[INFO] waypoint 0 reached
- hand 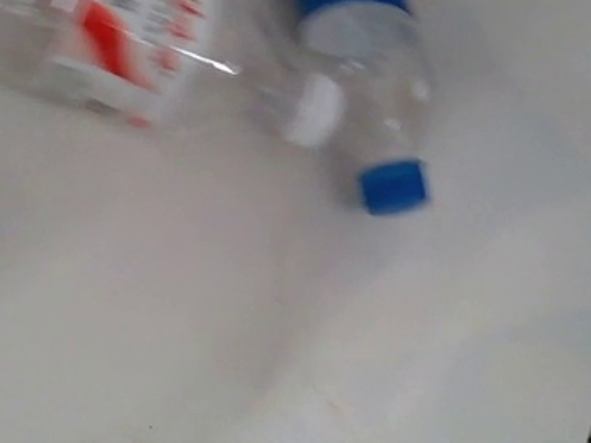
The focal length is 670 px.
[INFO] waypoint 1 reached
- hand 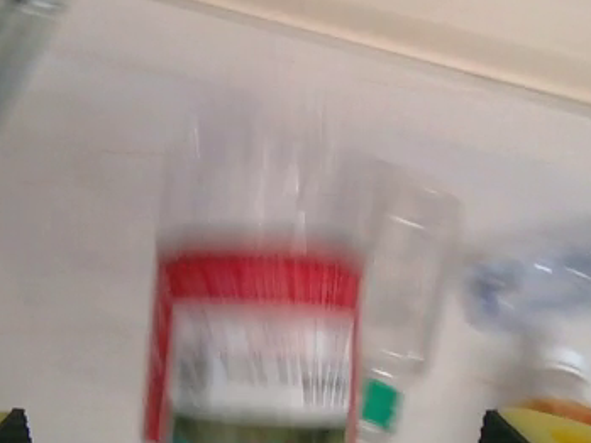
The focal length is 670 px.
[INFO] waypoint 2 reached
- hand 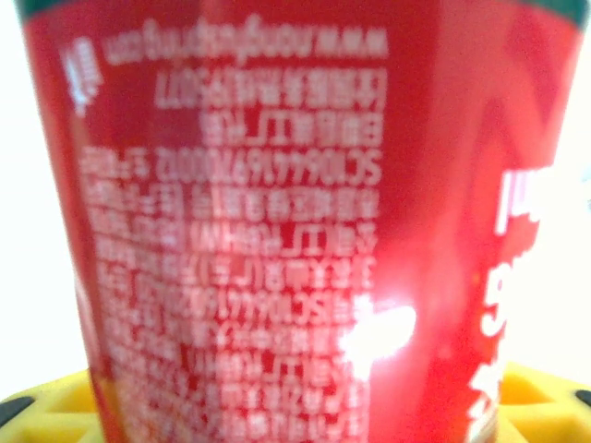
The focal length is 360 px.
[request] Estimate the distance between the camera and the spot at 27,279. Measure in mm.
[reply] 270 millimeters.
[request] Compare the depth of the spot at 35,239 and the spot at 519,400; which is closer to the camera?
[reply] The spot at 519,400.
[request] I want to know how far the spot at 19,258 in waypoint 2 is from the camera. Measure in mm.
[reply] 271 millimeters.
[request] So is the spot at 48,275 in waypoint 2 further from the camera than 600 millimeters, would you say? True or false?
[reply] False.
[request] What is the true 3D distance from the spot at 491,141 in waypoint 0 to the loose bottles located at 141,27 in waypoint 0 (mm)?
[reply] 259 millimeters.
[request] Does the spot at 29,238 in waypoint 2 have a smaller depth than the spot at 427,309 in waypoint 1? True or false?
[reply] True.
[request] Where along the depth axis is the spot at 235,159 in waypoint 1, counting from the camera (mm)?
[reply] 550 millimeters.
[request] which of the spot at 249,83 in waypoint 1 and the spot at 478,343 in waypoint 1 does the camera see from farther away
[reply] The spot at 249,83 in waypoint 1.
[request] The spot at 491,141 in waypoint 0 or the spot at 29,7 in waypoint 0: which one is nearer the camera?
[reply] The spot at 29,7 in waypoint 0.
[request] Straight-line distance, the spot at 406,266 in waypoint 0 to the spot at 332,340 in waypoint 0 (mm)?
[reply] 64 millimeters.
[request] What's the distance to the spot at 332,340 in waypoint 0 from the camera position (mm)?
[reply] 298 millimeters.
